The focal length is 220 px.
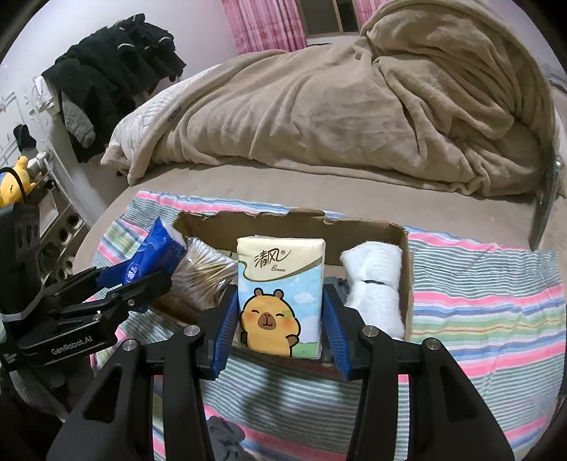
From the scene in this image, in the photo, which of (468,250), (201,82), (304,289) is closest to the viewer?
(304,289)

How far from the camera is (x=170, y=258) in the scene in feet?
0.490

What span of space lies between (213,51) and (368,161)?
2.679 m

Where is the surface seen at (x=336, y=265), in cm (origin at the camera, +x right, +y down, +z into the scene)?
(6.1, 3.5, 22.9)

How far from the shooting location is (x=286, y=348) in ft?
0.333

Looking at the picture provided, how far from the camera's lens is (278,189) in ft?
1.307

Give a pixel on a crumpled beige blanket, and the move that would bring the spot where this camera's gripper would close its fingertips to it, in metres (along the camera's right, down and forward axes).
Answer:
(337, 117), offset (0.097, -0.234, 0.201)

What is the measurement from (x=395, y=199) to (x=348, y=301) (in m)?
0.254

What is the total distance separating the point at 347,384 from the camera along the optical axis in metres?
0.149

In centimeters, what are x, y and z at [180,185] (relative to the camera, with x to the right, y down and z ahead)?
(-25.1, -11.8, 49.9)

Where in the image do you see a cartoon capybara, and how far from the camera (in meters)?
[280,294], 0.104 meters

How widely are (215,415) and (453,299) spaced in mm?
280

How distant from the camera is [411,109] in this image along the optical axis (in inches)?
10.69

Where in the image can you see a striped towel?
[489,301]

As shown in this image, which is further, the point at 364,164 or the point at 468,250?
the point at 364,164

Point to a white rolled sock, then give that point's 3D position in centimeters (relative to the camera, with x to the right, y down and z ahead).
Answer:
(377, 276), at (6.8, 3.1, 14.0)

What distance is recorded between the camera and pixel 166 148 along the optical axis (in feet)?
1.692

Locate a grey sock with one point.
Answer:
(227, 436)

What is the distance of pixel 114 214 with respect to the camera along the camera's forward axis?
0.512 meters

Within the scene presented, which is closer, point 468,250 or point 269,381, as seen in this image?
point 269,381

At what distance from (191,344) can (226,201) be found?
29.3 centimetres

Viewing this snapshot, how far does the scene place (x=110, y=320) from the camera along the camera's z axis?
93mm
